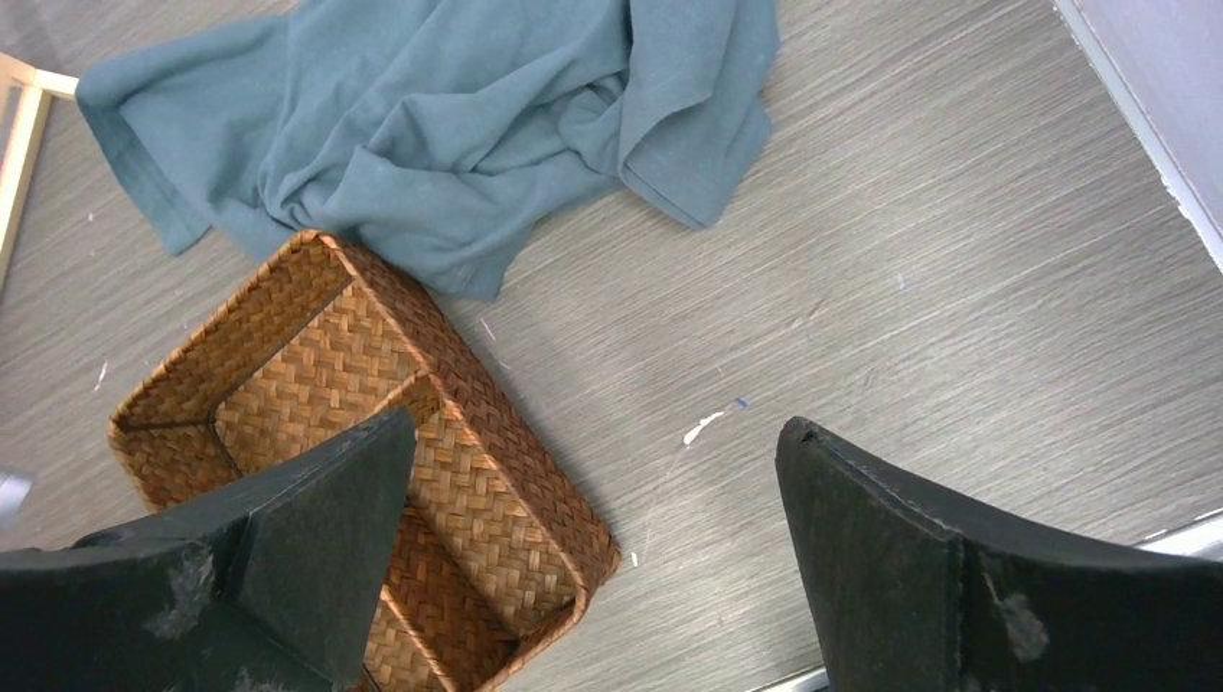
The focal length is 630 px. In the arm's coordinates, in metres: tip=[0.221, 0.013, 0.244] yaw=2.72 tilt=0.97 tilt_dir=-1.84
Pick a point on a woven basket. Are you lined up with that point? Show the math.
Woven basket: pixel (333, 345)
Where the gripper would land if lowered vertically: (683, 413)
Gap right in the image ≈ -0.237 m
Gap up in the image ≈ 0.046 m
Image right, in the arm's axes = (cos(yaw), sin(yaw)) = (cos(2.72), sin(2.72)) = (-0.912, 0.409)
Image up, in the arm's axes = (-sin(yaw), cos(yaw)) = (-0.409, -0.912)
Move = gap right × image right + gap up × image up = -0.237 × (-0.912, 0.409) + 0.046 × (-0.409, -0.912) = (0.197, -0.139) m
Target = tip + move = (0.221, 0.013) + (0.197, -0.139) = (0.418, -0.126) m
Distance to move = √(0.197² + (-0.139)²) = 0.241 m
Lined up (within 0.02 m)? 0.241 ≥ 0.02, so no
